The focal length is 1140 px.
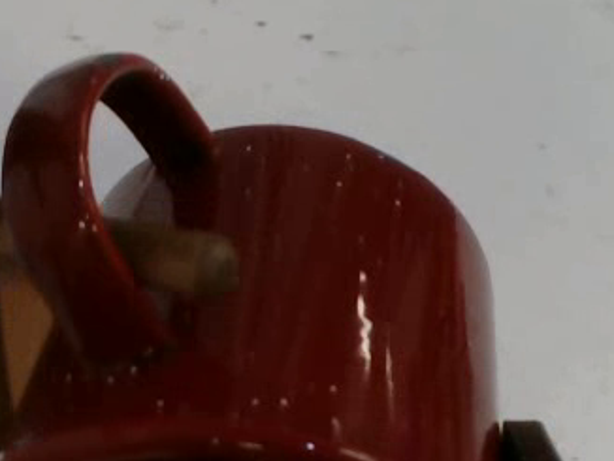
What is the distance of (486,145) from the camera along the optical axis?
425mm

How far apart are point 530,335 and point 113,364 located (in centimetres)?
25.7

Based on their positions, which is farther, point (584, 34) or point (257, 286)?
point (584, 34)

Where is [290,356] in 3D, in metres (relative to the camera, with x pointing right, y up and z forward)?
(-0.002, -0.016, 0.141)

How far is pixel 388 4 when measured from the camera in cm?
46.6

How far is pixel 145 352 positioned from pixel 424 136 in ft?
0.97

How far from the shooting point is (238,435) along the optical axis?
0.13 meters

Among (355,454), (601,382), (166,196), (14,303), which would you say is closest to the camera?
(355,454)

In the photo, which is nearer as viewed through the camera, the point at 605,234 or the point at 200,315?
the point at 200,315

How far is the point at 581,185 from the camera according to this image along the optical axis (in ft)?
1.38

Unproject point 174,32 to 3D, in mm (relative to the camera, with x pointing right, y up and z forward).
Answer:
(-50, 75, 437)

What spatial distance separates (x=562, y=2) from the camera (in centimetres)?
48.2

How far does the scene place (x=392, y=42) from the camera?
1.484ft

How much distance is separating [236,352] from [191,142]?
4.9 centimetres

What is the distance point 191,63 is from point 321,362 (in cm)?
30.1

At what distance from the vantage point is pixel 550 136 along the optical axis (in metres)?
0.43

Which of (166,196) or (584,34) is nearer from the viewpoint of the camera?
(166,196)

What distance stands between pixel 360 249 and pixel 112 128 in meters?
0.25

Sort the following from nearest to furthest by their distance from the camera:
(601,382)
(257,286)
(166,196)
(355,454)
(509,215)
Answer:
(355,454) < (257,286) < (166,196) < (601,382) < (509,215)

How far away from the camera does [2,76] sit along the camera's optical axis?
0.41 meters

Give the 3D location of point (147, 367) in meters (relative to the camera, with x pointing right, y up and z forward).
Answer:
(-0.019, -0.017, 0.138)

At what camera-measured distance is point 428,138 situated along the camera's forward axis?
0.42 meters

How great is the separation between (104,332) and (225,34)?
31.8cm
